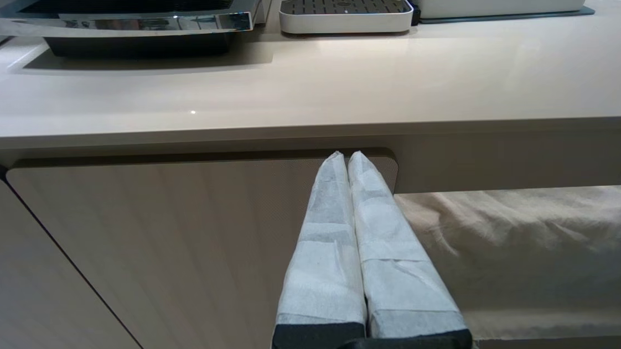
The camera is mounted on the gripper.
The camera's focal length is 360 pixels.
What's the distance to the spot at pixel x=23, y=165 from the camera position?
The depth is 14.6 inches.

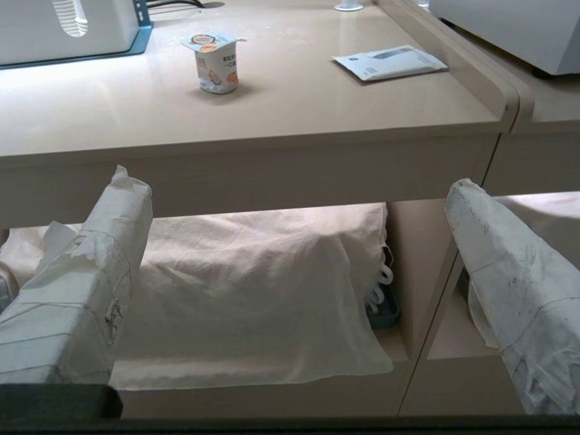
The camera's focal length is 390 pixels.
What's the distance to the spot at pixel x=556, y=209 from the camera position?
The depth is 27.1 inches.

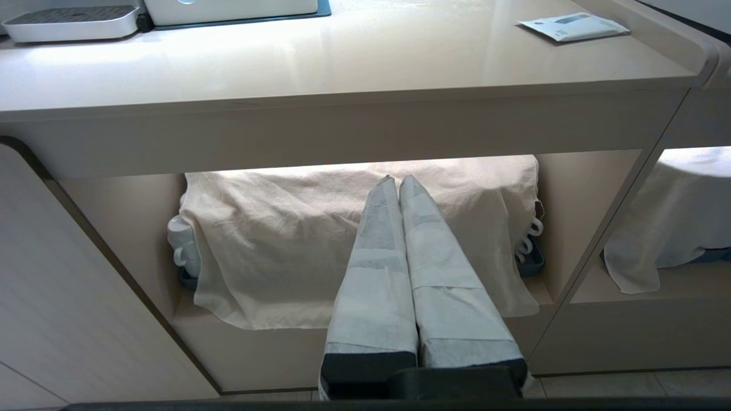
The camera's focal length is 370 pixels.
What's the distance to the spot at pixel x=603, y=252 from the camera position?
The depth is 33.2 inches.

